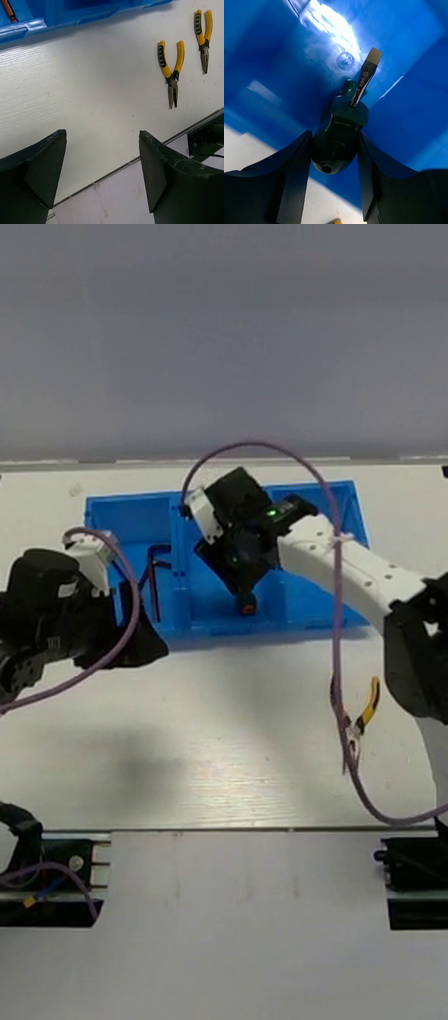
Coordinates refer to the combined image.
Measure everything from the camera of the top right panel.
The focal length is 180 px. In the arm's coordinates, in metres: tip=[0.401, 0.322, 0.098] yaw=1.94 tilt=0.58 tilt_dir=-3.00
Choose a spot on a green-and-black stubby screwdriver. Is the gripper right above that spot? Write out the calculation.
Green-and-black stubby screwdriver: pixel (344, 112)
Where the gripper would land: (334, 135)
Error right in the picture ≈ 0.005 m
Error up in the picture ≈ 0.026 m
Picture right, in the arm's axes = (cos(yaw), sin(yaw)) = (cos(1.94), sin(1.94)) = (-0.361, 0.933)
Picture up, in the arm's axes = (-sin(yaw), cos(yaw)) = (-0.933, -0.361)
Move = error right * picture right + error up * picture up = 0.005 * (-0.361, 0.933) + 0.026 * (-0.933, -0.361) = (-0.026, -0.005) m
Goal = tip + move = (0.401, 0.322) + (-0.026, -0.005) = (0.375, 0.317) m
Length of the move = sqrt((-0.026)^2 + (-0.005)^2) = 0.026 m
Lined up (within 0.02 m)? 0.026 >= 0.02, so no
